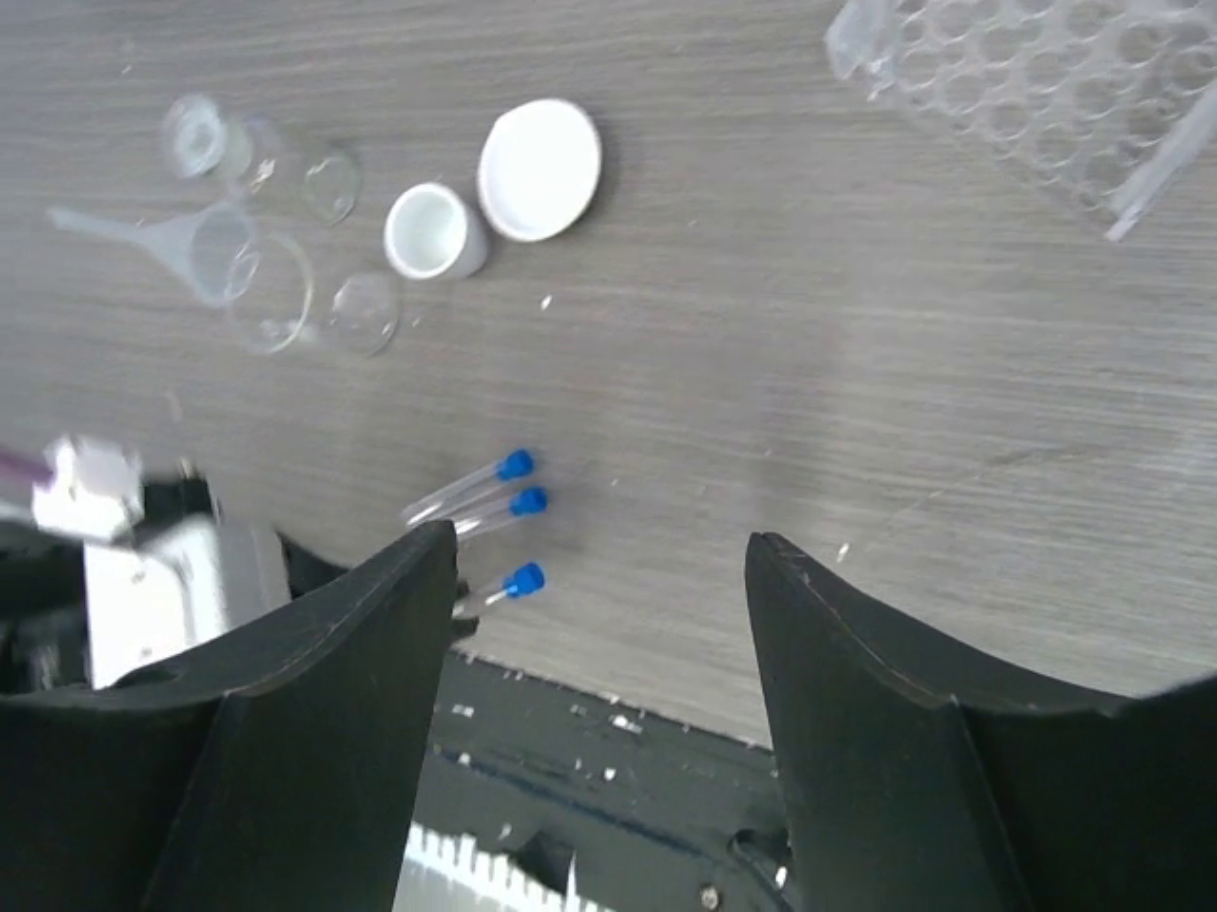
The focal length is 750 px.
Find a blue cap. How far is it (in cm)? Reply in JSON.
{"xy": [525, 580], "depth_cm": 32.9}
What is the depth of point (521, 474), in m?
0.373
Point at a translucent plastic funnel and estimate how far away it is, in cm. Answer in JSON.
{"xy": [210, 247], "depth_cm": 46.2}
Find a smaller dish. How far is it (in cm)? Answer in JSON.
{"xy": [539, 170], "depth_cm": 35.8}
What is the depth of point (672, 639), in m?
0.355
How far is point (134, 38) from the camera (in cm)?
48.2
